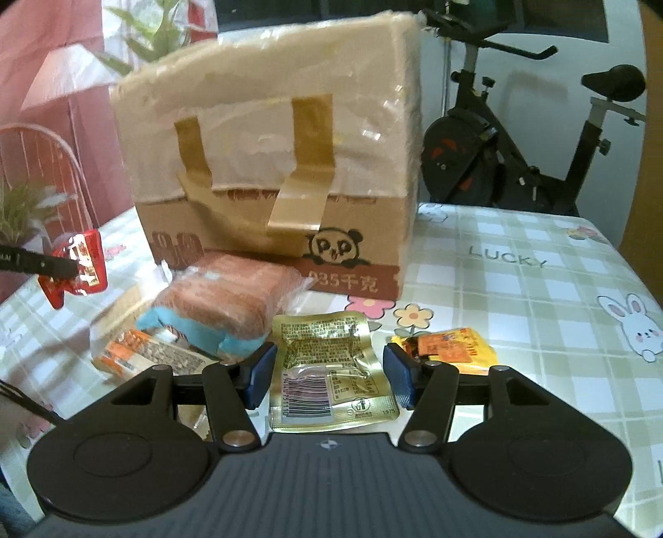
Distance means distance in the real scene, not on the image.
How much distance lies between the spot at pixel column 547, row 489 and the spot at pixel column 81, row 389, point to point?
roughly 29.7cm

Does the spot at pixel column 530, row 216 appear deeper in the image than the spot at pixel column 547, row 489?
yes

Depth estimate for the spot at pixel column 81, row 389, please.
roughly 18.5cm

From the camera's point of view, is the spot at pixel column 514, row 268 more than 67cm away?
no

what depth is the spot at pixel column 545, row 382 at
roughly 15.9cm

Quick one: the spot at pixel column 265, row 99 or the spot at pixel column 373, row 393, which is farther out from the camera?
the spot at pixel column 265, row 99

